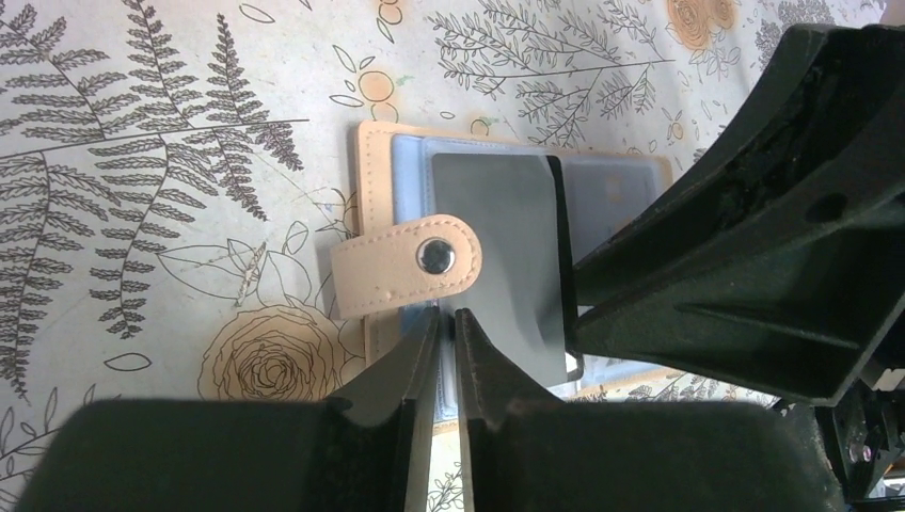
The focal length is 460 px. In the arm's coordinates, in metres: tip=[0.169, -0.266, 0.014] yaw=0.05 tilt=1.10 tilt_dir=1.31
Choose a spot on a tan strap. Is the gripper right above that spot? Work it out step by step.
Tan strap: pixel (381, 282)
Going straight down, the gripper lands at: (441, 318)
Gap right in the picture ~ -0.025 m
Gap up in the picture ~ 0.010 m
Picture right, in the arm's axes = (cos(yaw), sin(yaw)) = (cos(0.05), sin(0.05)) = (0.999, 0.050)
Picture up, in the arm's axes = (-sin(yaw), cos(yaw)) = (-0.050, 0.999)
Move = gap right * picture right + gap up * picture up = -0.025 * (0.999, 0.050) + 0.010 * (-0.050, 0.999) = (-0.025, 0.009) m
New position = tip + move = (0.169, -0.266) + (-0.025, 0.009) = (0.144, -0.257) m
Distance to move = sqrt((-0.025)**2 + 0.009**2) = 0.027 m
Lined up (within 0.02 m)? 0.027 >= 0.02, so no
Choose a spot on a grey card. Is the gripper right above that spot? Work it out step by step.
Grey card: pixel (494, 189)
Going straight down, the gripper lands at: (441, 318)
Gap right in the picture ~ 0.020 m
Gap up in the picture ~ 0.047 m
Picture right, in the arm's axes = (cos(yaw), sin(yaw)) = (cos(0.05), sin(0.05)) = (0.999, 0.050)
Picture up, in the arm's axes = (-sin(yaw), cos(yaw)) = (-0.050, 0.999)
Move = gap right * picture right + gap up * picture up = 0.020 * (0.999, 0.050) + 0.047 * (-0.050, 0.999) = (0.018, 0.048) m
New position = tip + move = (0.169, -0.266) + (0.018, 0.048) = (0.187, -0.218) m
Distance to move = sqrt(0.018**2 + 0.048**2) = 0.051 m
Lined up (within 0.02 m)? 0.051 >= 0.02, so no
